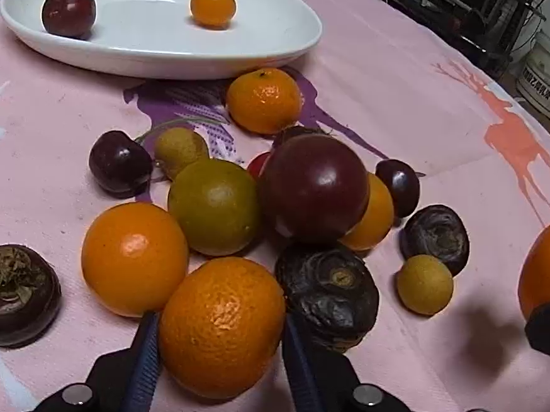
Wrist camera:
Along the camera's viewing axis, the yellow-green fruit located at (423, 283) is 0.147 m out.
The orange-yellow fruit located at (221, 322) has a width of 0.034 m.
In camera coordinates, the fruit plate has a depth of 0.264 m.
